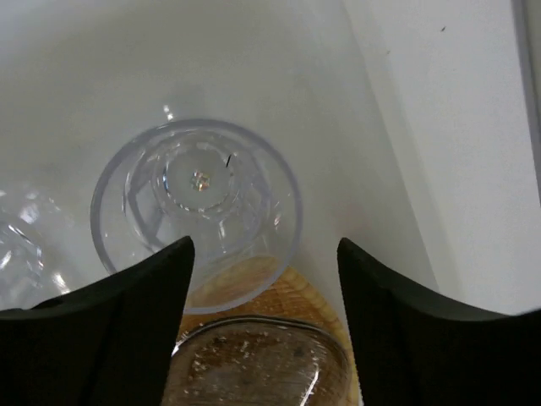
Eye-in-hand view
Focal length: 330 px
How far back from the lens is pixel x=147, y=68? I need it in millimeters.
191 millimeters

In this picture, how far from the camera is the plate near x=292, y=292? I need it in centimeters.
21.8 centimeters

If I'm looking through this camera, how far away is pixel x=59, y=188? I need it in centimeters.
19.8 centimeters

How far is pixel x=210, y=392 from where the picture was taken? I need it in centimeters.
23.1 centimeters

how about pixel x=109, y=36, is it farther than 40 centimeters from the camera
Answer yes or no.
No

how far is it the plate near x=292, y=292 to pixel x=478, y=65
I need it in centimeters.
21.1 centimeters

